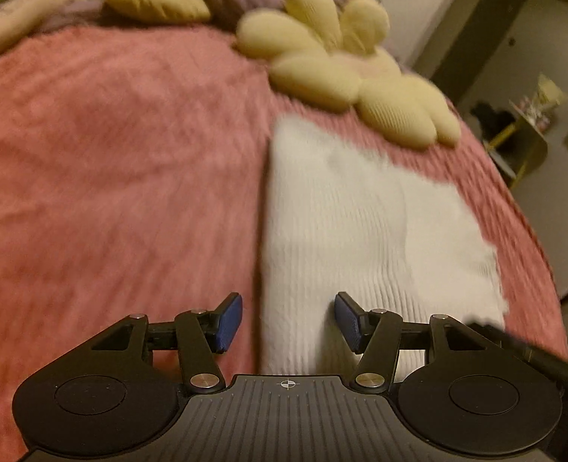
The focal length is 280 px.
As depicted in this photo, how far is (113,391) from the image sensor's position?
50 millimetres

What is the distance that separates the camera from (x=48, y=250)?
0.157 meters

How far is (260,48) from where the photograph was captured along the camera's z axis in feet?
1.478

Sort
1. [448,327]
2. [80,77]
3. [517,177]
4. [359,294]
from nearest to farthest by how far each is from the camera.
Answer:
[448,327], [359,294], [80,77], [517,177]

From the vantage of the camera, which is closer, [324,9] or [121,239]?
[121,239]

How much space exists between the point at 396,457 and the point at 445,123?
60.8 centimetres

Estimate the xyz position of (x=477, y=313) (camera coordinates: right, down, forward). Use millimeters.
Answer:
(201, 86, 233)

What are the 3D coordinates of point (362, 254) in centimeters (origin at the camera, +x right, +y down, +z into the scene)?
(5.0, 1.5, 17.5)

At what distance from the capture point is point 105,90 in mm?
287

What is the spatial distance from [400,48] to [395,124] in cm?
186.0

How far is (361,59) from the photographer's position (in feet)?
1.878

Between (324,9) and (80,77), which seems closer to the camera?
(80,77)

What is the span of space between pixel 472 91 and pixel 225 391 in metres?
3.454

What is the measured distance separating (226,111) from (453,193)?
1.112 feet

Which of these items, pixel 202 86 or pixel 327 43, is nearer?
pixel 202 86

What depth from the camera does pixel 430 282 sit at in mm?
244

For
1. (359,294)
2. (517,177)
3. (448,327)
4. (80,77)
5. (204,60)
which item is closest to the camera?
(448,327)

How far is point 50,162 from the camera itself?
7.99 inches

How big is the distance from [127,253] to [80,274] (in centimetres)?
4.0

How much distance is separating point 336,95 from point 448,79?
11.637ft

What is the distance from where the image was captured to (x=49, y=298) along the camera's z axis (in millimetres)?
137

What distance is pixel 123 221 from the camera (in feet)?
0.641

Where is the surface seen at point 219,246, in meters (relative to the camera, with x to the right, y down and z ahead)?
(-0.048, 0.012, 0.208)
